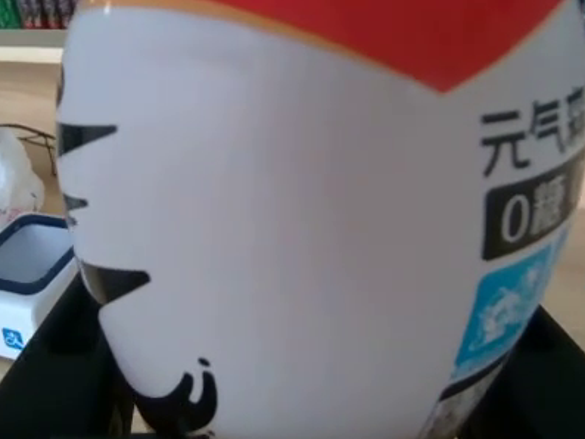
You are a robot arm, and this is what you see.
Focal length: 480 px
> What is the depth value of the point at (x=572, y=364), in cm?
8.4 centimetres, roughly.
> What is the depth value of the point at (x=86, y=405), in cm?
6.8 centimetres, roughly.
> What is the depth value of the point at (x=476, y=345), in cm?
6.7 centimetres, roughly.
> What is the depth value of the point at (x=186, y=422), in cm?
7.0 centimetres, roughly.
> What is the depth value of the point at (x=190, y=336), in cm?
6.2 centimetres, roughly.
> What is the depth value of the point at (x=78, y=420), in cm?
6.6 centimetres, roughly.
